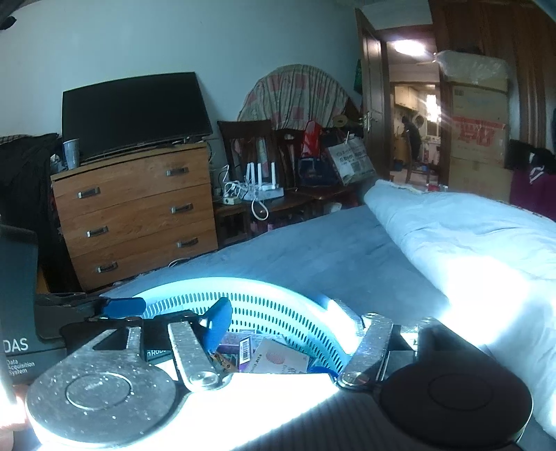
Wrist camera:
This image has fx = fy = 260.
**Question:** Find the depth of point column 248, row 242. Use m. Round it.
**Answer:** 0.81 m

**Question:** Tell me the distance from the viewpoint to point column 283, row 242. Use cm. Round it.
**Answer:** 80 cm

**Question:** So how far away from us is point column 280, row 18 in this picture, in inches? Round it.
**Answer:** 61 in

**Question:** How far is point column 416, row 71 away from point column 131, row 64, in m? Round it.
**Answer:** 4.25 m

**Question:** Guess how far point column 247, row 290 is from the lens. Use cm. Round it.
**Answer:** 41 cm

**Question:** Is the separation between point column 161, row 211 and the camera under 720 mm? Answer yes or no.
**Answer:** no

